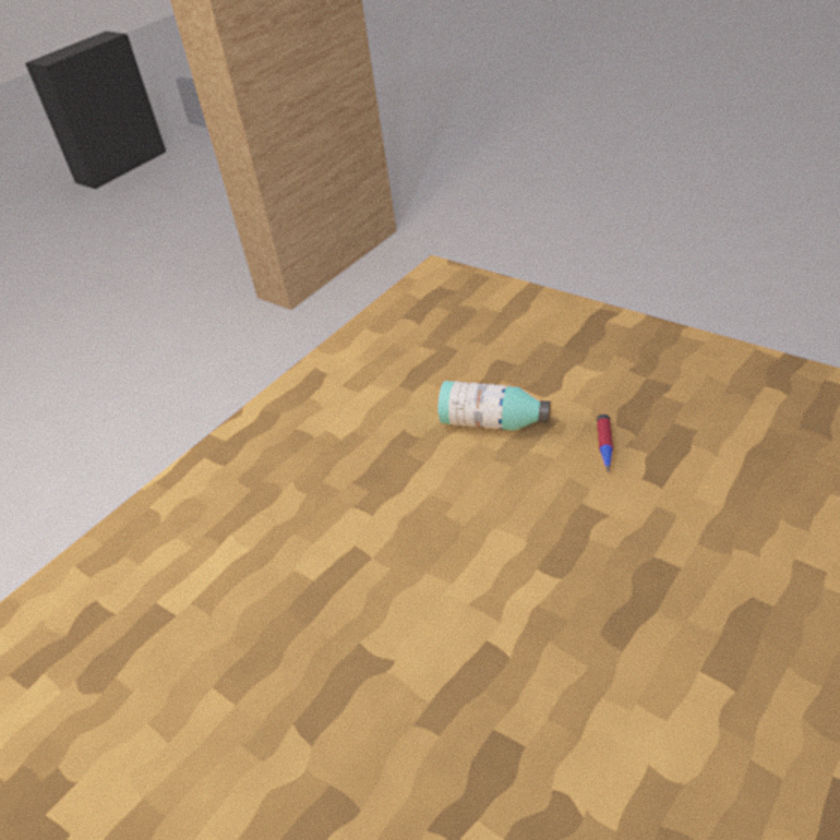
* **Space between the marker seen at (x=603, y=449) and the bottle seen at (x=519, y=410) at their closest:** 6.0 cm
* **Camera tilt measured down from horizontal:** 41°
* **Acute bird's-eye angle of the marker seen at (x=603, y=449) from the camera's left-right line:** 84°
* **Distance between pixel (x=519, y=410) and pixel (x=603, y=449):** 11.8 cm
